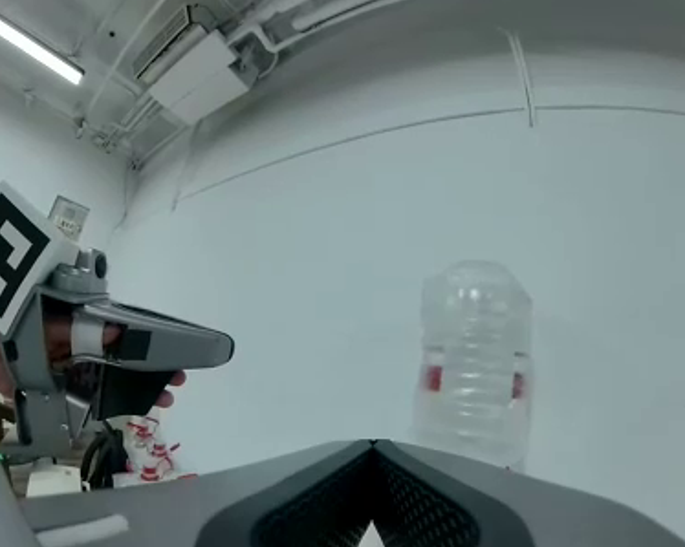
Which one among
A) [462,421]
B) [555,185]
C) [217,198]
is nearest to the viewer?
[462,421]

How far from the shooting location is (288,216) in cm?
135.4

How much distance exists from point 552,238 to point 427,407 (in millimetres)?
630

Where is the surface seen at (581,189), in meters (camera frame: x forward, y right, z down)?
(0.698, 0.755, -0.297)

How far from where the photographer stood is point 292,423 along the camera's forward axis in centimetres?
95.3

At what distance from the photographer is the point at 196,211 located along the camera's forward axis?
6.383 feet

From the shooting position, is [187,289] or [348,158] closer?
[348,158]

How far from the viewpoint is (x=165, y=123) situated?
260.9 centimetres

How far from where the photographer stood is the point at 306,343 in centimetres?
104.2

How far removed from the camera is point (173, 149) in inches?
114.40

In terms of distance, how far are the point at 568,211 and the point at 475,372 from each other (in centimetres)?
63.7

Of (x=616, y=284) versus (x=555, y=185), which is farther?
(x=555, y=185)

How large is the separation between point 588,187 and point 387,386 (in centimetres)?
93.1

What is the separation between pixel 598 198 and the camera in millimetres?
661

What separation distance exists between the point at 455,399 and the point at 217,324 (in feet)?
4.111

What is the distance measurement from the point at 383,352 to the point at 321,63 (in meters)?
2.099

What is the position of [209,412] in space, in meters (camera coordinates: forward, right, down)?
(1.216, -0.673, 0.667)

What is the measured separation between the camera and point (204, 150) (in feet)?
7.665

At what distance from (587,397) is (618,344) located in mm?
170

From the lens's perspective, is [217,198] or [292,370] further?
[217,198]

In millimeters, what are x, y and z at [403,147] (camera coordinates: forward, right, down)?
(1131, 251, -545)

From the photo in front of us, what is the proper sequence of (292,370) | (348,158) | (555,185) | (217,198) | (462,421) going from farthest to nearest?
(217,198) > (348,158) > (292,370) > (555,185) > (462,421)

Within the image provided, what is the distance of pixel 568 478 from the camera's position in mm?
455
